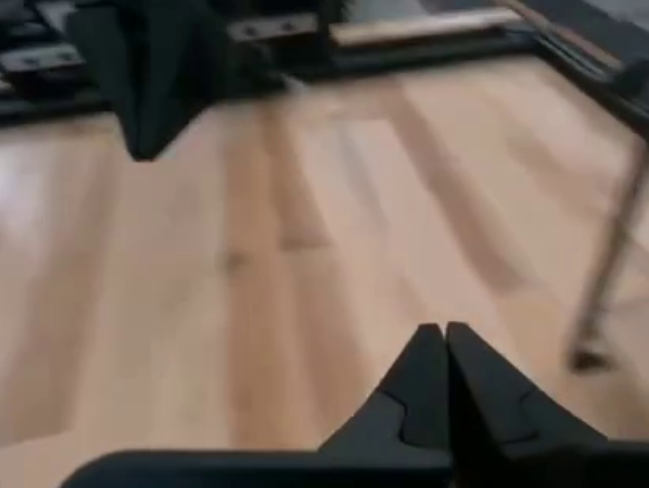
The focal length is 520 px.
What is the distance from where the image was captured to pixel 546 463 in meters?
0.05

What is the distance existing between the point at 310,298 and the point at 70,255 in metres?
0.21

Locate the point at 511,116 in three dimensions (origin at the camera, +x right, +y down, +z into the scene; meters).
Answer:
(0.201, -0.136, 0.538)

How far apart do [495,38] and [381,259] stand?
458mm

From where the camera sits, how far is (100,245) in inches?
17.15

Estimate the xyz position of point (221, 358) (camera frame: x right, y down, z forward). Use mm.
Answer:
(-63, 71, 327)

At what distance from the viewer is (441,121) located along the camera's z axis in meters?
0.54

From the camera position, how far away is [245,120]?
1.935 feet

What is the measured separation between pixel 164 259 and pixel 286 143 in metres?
0.19

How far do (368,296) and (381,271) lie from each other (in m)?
0.03

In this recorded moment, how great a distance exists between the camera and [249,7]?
0.918 ft

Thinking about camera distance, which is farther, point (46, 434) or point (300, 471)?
point (46, 434)

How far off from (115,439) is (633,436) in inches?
10.85

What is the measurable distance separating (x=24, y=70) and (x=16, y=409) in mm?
193

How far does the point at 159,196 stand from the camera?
485mm

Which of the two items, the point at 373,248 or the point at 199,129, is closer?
the point at 373,248

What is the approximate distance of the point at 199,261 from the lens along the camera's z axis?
0.41m

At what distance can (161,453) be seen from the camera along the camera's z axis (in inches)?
1.42

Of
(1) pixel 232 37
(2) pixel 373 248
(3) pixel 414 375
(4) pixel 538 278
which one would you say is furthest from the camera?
(2) pixel 373 248

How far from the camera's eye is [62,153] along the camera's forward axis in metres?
0.57

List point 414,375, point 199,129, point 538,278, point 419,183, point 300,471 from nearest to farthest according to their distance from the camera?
point 300,471 → point 414,375 → point 538,278 → point 419,183 → point 199,129

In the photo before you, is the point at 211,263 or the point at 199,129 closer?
the point at 211,263

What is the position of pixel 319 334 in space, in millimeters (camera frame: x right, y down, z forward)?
(-2, 58, 330)
